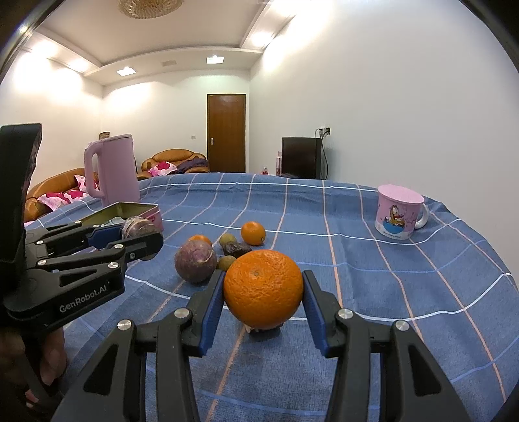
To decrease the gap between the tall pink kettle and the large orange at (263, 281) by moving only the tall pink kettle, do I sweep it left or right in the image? right
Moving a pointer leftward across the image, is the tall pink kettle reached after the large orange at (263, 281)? yes
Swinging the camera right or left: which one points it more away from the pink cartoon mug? left
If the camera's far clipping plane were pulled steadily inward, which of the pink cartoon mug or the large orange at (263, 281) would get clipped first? the pink cartoon mug
